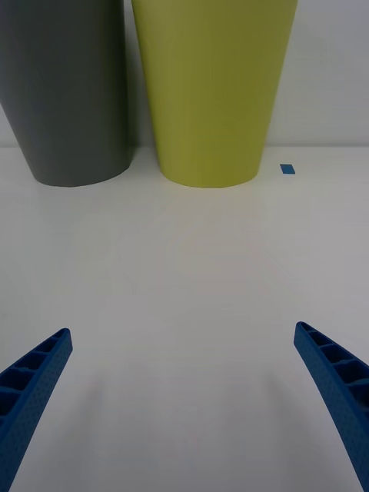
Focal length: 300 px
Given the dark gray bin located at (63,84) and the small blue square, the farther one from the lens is the small blue square.
